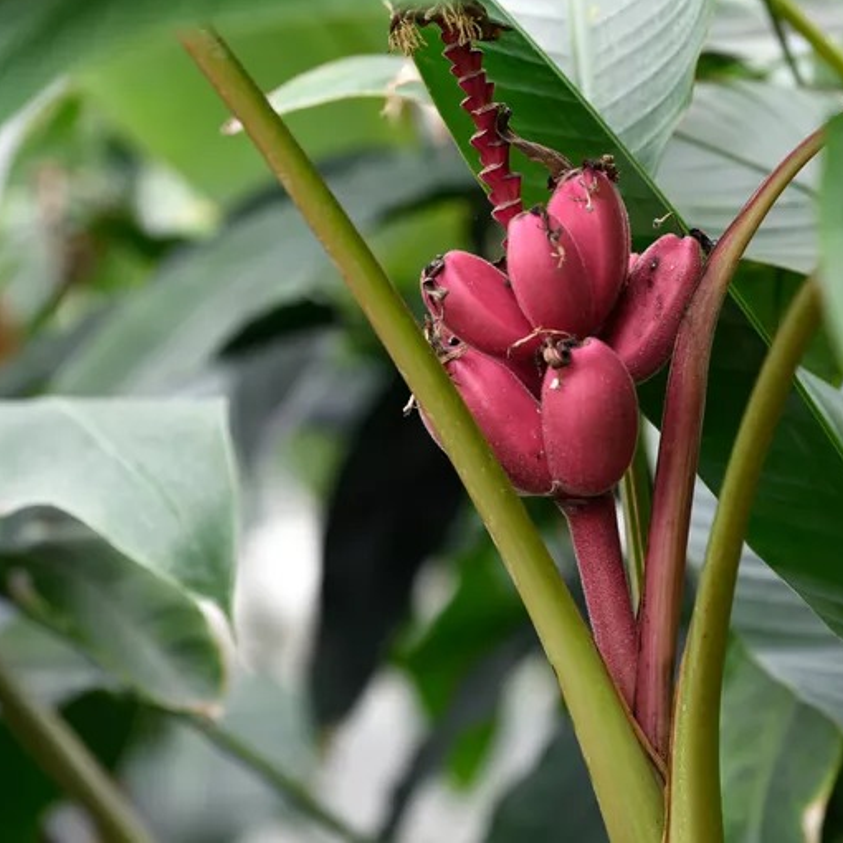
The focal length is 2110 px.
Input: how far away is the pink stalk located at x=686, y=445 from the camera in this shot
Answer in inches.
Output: Close to 30.4 inches.
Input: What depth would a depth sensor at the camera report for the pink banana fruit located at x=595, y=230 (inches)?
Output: Close to 31.9 inches.
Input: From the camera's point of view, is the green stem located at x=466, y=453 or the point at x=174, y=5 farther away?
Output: Farther: the green stem located at x=466, y=453
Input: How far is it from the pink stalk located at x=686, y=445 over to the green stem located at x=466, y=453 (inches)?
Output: ~3.2 inches
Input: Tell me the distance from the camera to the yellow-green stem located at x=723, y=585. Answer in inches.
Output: It's about 29.1 inches away.
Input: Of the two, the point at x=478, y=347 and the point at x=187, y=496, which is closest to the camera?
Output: The point at x=478, y=347, I think.
